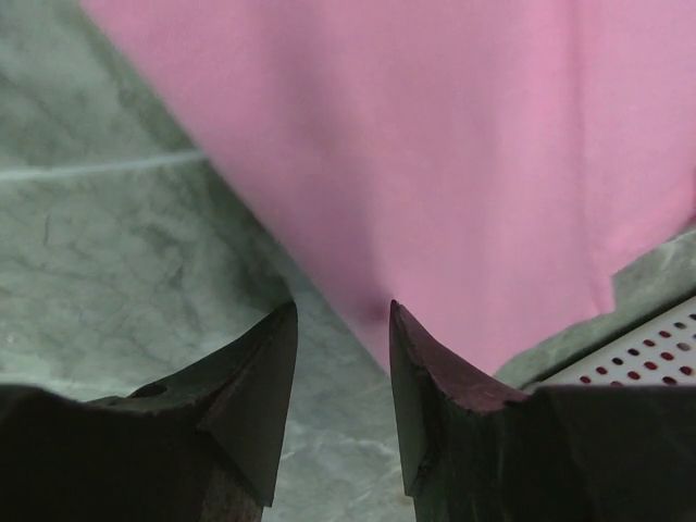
Input: Let me know the depth of the spot at pixel (573,235). Use a full sentence.
Output: From the lens, the spot at pixel (573,235) is about 187 mm away.
Input: Given the spot at pixel (215,335) and the spot at pixel (79,327), return the one farther from the camera. Use a full sentence.
Output: Between the spot at pixel (215,335) and the spot at pixel (79,327), the more distant from the lens is the spot at pixel (215,335).
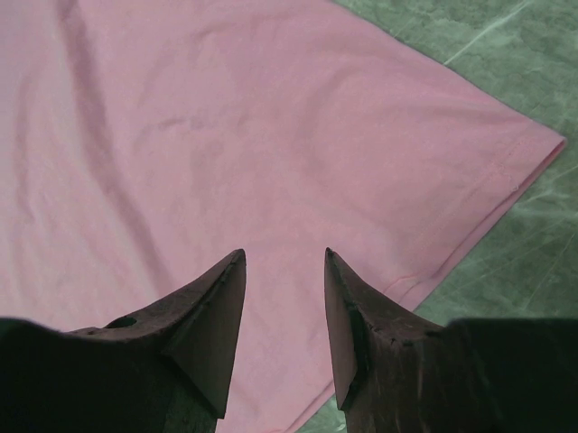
Input: Let me know the depth of the spot at pixel (275,367). Use a full sentence.
Output: From the lens, the spot at pixel (275,367) is about 278 mm away.
Input: Given the spot at pixel (414,130) and the spot at pixel (50,321), return the one farther from the camera. Use a full sentence.
Output: Between the spot at pixel (414,130) and the spot at pixel (50,321), the more distant from the lens is the spot at pixel (50,321).
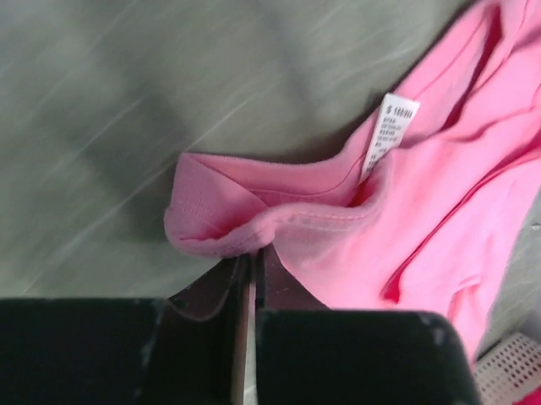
Input: Let me know the depth of the spot at pixel (292,47). Use a full sentence.
Output: From the lens, the spot at pixel (292,47) is about 113 mm away.
Input: Given the spot at pixel (298,238) and the spot at pixel (402,378), return the one farther from the camera. Use a full sentence.
Output: Between the spot at pixel (298,238) and the spot at pixel (402,378), the more distant from the lens is the spot at pixel (298,238).
